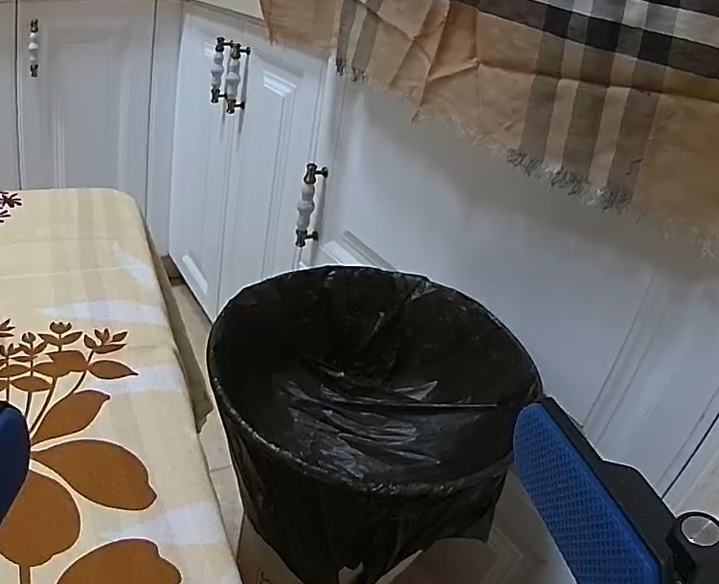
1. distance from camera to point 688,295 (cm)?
Around 39.3 centimetres
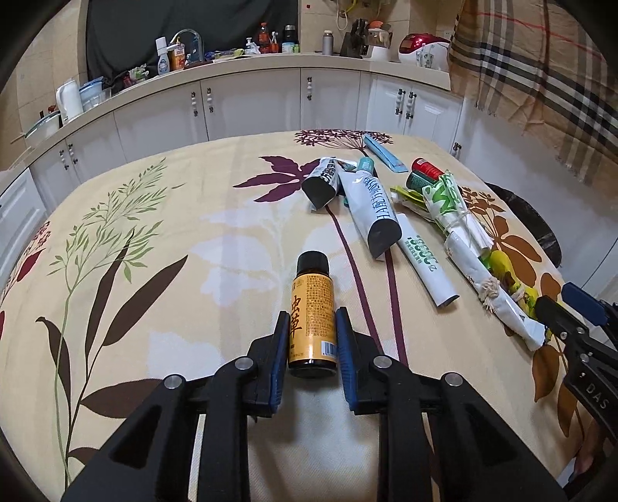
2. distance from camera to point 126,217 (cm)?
Around 20.4 centimetres
